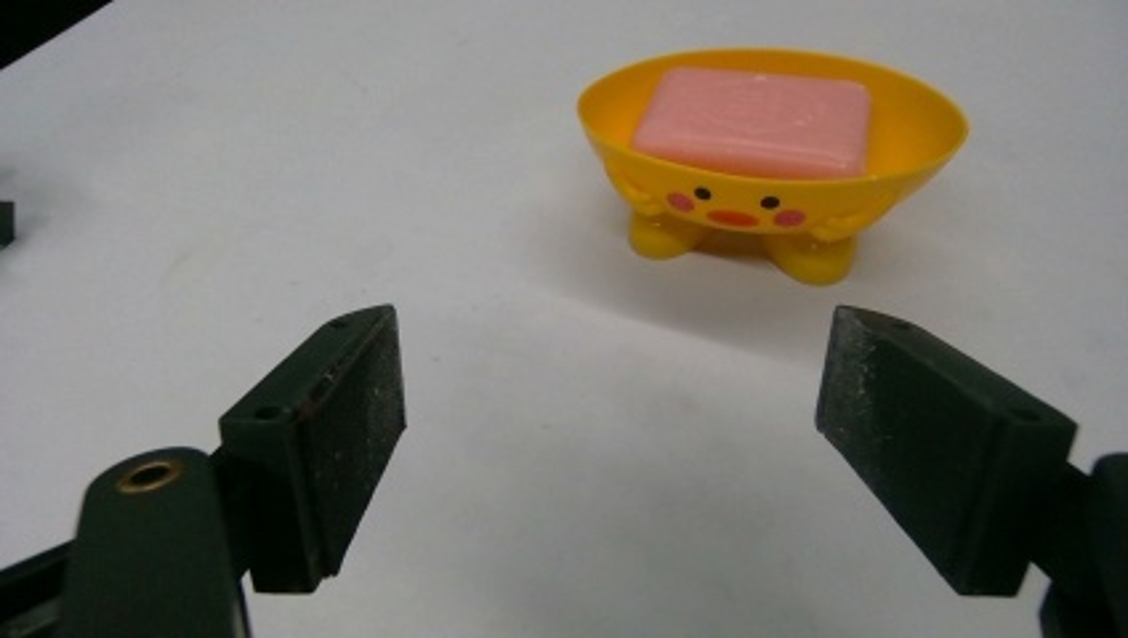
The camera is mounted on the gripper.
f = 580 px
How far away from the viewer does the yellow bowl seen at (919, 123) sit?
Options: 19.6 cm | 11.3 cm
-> 19.6 cm
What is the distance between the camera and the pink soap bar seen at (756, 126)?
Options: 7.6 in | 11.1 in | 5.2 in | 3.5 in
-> 7.6 in
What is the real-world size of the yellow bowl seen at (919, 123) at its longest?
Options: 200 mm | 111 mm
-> 111 mm
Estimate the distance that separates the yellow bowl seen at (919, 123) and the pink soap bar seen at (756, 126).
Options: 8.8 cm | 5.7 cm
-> 5.7 cm
